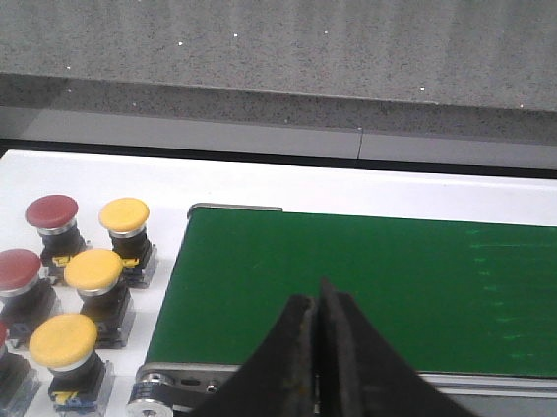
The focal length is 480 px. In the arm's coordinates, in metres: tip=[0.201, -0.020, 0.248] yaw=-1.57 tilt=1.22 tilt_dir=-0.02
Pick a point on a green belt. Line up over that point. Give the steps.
Green belt: at (394, 285)
Going straight down, the gripper lands: below the image
Offset right in the image: about 0.074 m
Offset up in the image: about 0.175 m
Image right, in the arm's axes = (cos(yaw), sin(yaw)) = (cos(-1.57), sin(-1.57)) = (0.001, -1.000)
Image up, in the arm's axes = (-sin(yaw), cos(yaw)) = (1.000, 0.001)
Move = offset right * image right + offset up * image up = 0.074 * (0.001, -1.000) + 0.175 * (1.000, 0.001) = (0.175, -0.074) m
New position = tip + move = (0.201, -0.020) + (0.175, -0.074) = (0.376, -0.094) m
Length of the move = sqrt(0.175^2 + (-0.074)^2) = 0.190 m
Lined up before moving (within 0.02 m)? 0.190 >= 0.02, so no
